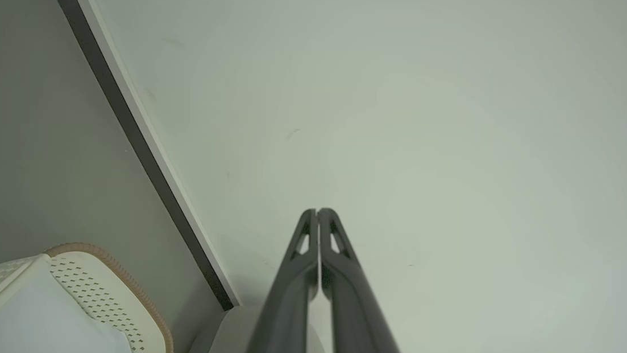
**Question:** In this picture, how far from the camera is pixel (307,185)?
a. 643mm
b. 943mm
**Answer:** a. 643mm

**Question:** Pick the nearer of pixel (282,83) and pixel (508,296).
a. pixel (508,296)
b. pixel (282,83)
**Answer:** b. pixel (282,83)

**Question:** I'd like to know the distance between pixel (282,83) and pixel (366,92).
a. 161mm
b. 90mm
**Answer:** a. 161mm

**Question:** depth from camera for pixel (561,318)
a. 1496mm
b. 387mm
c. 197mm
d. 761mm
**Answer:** d. 761mm

